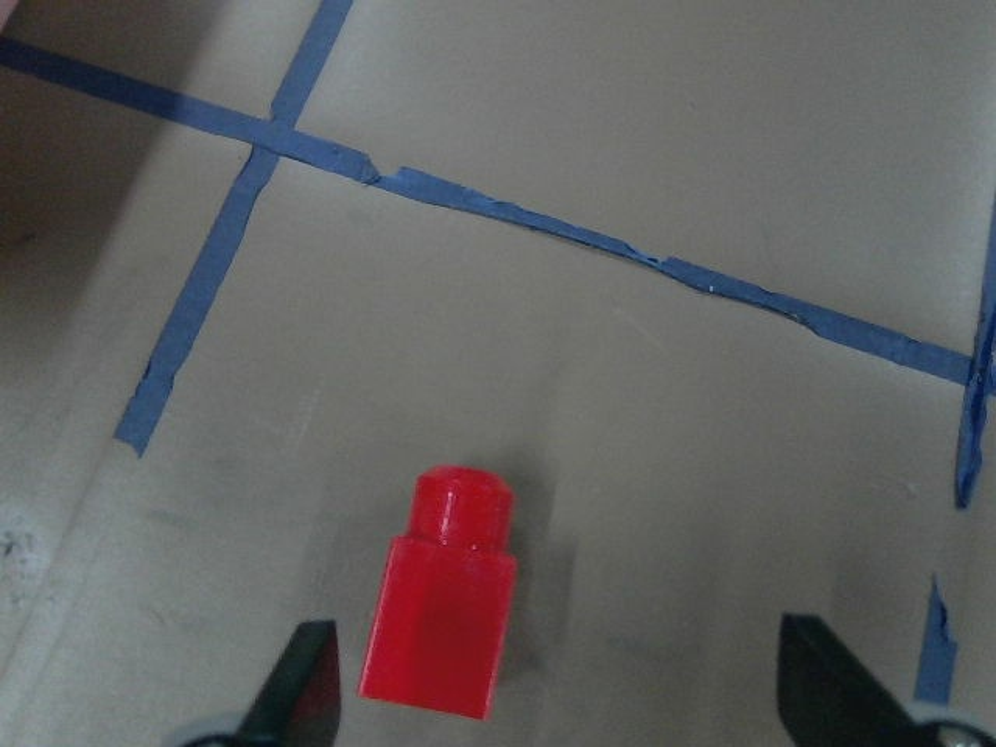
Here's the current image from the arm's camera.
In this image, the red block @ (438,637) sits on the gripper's left.
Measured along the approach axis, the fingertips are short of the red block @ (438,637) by 0.7 cm.
